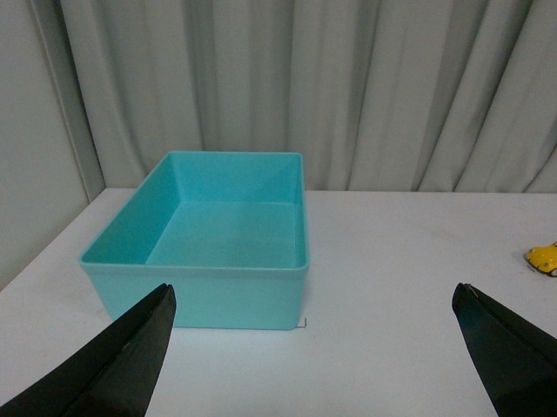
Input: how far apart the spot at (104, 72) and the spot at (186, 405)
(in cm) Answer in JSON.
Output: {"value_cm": 51.0}
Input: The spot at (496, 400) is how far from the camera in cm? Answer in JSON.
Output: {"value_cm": 8.4}
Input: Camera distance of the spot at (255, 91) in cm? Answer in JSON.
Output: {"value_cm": 58.7}
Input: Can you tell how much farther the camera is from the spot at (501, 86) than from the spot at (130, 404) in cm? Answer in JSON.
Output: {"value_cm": 49.5}
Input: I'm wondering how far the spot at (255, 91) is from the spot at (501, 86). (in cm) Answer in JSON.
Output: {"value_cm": 41.1}
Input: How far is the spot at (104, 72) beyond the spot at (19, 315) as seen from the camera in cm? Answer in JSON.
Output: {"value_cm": 13.2}
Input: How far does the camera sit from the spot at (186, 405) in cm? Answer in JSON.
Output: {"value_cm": 33.1}
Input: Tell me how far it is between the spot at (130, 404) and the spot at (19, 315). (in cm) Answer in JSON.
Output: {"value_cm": 45.9}
